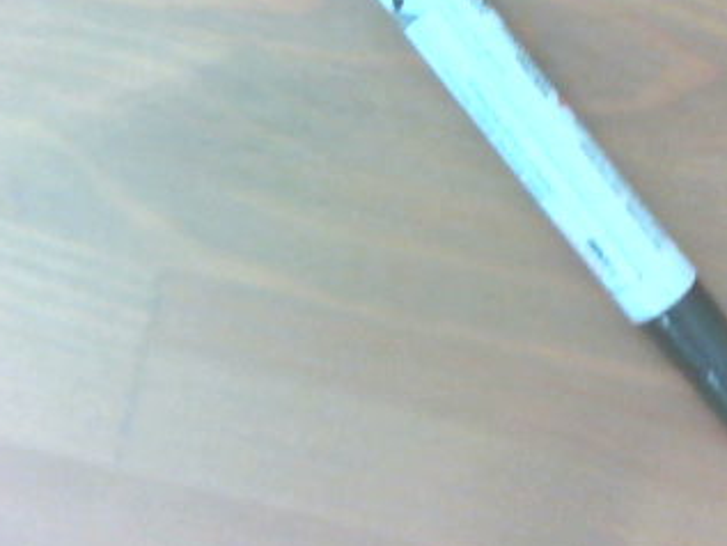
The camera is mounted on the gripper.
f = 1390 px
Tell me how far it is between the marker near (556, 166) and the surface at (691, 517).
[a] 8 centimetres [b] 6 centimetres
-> a
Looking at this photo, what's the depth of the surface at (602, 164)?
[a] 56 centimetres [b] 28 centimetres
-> b
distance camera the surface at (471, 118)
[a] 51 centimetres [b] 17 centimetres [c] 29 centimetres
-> c
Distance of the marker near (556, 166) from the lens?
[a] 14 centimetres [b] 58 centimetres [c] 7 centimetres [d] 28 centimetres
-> d
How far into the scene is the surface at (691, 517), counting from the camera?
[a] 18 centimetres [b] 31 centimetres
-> b
